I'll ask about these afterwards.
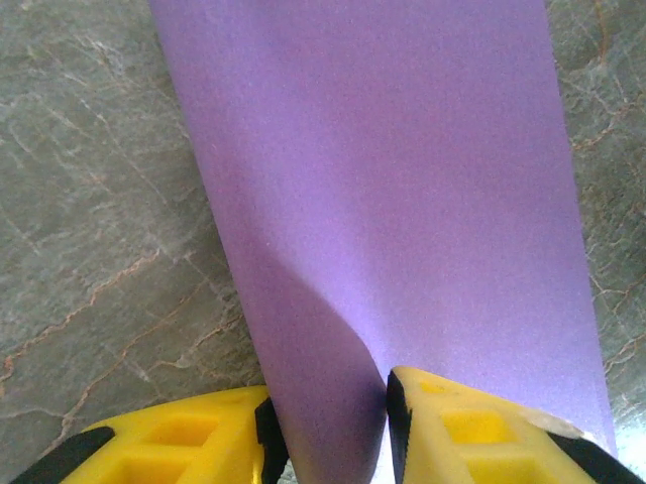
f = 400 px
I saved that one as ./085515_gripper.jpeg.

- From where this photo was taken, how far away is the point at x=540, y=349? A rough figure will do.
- Estimated at 0.11 m.
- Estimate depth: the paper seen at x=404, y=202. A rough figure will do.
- Depth: 0.09 m.
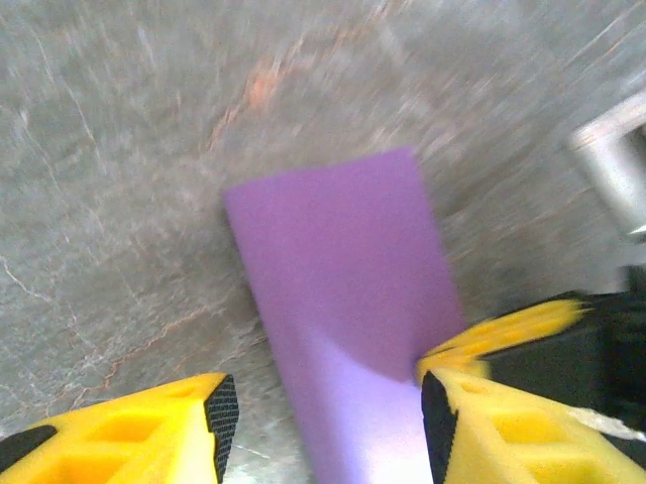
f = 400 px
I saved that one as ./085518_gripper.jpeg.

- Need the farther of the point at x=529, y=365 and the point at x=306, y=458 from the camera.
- I think the point at x=306, y=458.
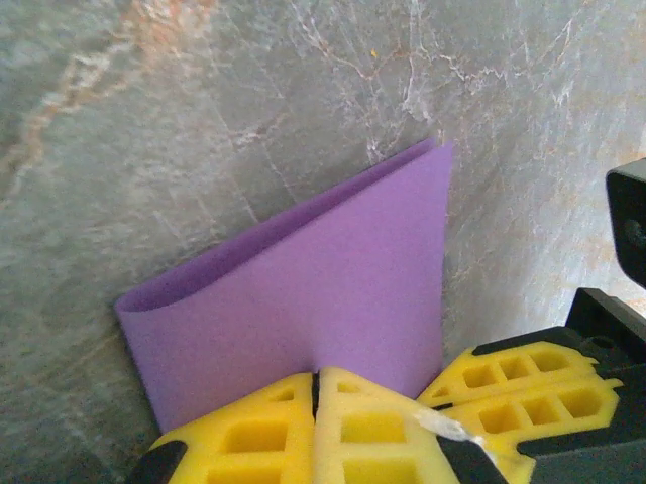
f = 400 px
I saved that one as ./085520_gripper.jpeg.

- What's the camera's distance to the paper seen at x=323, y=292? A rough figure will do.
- It's roughly 0.09 m from the lens.
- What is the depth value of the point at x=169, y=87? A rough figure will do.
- That's 0.06 m.
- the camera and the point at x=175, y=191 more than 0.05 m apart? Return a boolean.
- true
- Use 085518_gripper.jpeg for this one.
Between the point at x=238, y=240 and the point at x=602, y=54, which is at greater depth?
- The point at x=602, y=54 is more distant.
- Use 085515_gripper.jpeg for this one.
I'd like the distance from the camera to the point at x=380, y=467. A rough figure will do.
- Close to 0.10 m.
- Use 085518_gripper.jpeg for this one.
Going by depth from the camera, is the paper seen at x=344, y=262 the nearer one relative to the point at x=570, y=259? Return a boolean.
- true
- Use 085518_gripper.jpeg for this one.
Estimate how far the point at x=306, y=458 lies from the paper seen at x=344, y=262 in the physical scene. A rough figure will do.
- Close to 0.08 m.
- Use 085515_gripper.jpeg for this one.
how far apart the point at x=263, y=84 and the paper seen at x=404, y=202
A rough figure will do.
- That's roughly 0.04 m.
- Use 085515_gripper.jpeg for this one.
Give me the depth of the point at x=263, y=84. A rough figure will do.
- That's 0.08 m.
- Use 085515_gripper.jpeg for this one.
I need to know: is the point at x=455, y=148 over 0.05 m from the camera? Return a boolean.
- true
